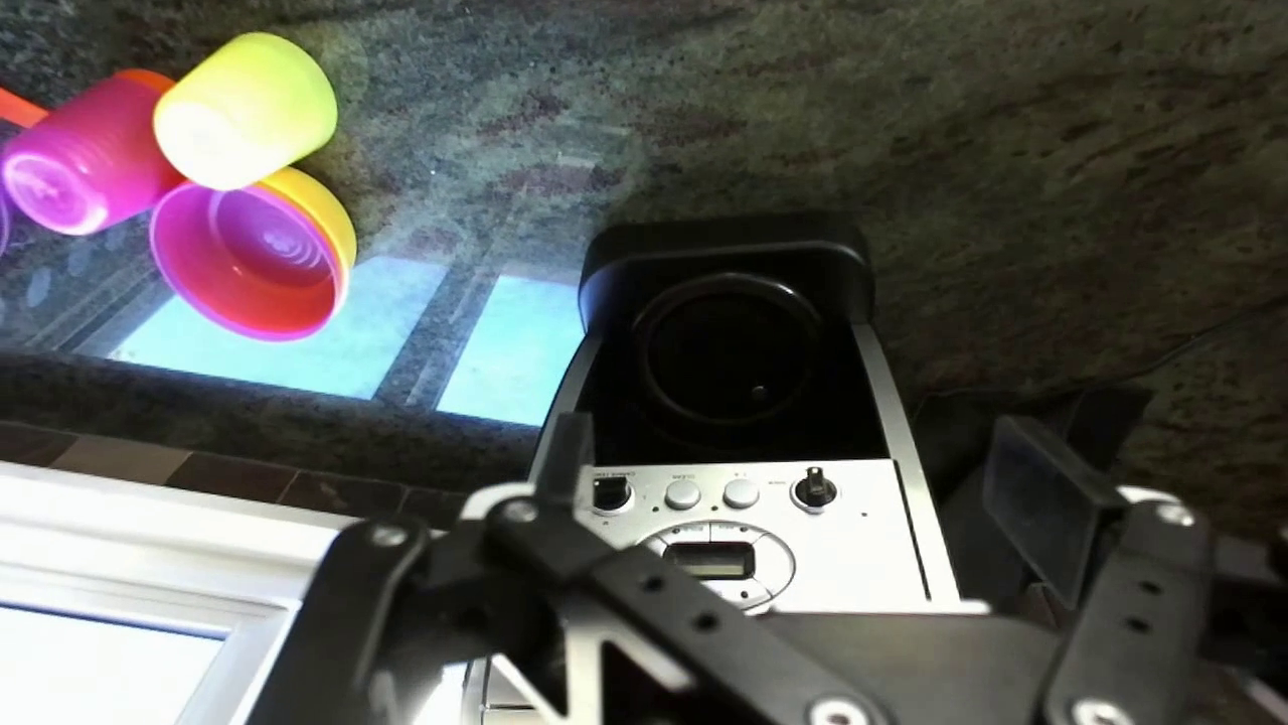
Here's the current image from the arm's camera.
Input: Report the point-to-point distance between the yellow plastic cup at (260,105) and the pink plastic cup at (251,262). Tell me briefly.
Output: Roughly 6.0 inches.
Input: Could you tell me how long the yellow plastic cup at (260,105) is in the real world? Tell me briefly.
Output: Roughly 4.1 inches.
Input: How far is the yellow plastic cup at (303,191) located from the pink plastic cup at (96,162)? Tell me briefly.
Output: Just about 4.2 inches.
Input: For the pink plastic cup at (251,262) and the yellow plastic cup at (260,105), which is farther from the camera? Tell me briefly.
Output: Looks like the pink plastic cup.
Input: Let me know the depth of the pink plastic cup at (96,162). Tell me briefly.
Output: 16.3 inches or so.
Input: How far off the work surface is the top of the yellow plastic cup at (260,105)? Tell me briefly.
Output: It reaches 3.4 inches.
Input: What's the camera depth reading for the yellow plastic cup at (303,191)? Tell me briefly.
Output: Roughly 18.8 inches from the viewpoint.
